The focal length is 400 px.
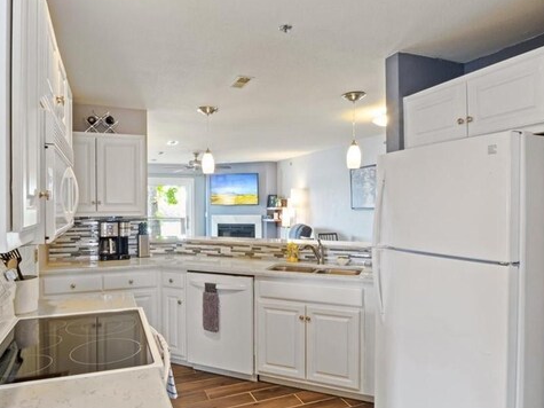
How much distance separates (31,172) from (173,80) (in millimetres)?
2243

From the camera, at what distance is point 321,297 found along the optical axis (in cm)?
283

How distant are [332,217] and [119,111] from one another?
398 centimetres

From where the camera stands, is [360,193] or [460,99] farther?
[360,193]

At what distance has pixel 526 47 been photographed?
243cm

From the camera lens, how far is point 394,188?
2.21 metres

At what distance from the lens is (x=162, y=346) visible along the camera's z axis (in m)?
1.45

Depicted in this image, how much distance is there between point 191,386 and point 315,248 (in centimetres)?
144

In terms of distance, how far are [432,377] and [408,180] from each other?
0.97 m

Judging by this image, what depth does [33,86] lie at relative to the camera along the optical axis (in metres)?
1.07

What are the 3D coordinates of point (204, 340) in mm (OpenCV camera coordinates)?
(-552, 1111, 3215)

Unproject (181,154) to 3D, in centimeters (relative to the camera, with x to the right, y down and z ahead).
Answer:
(-163, -89, 715)

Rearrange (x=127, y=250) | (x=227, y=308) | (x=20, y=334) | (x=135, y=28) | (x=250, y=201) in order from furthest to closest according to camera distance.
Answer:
(x=250, y=201)
(x=127, y=250)
(x=227, y=308)
(x=135, y=28)
(x=20, y=334)

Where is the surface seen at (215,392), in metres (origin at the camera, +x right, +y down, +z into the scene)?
(-0.41, 1.38, 2.89)

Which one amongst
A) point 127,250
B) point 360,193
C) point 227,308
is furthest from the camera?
point 360,193

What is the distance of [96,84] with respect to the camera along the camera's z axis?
3.09m

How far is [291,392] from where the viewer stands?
292cm

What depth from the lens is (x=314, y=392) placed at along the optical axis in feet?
9.57

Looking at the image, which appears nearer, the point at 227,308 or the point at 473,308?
the point at 473,308

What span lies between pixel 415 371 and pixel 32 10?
7.15 ft

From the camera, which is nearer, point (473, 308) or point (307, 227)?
point (473, 308)

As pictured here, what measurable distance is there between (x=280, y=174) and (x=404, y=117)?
627cm

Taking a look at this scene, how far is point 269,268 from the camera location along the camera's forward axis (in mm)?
3151
